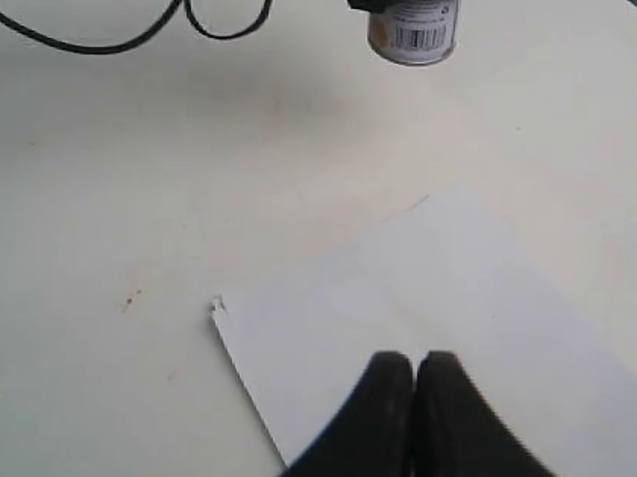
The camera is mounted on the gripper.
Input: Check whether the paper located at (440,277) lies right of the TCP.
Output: Yes
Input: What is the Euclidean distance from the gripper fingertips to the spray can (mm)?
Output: 419 mm, roughly.
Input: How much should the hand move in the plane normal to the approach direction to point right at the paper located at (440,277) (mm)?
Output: Shift 30 mm to the right and 146 mm down.
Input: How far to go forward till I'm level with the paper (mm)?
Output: The paper is 402 mm ahead.
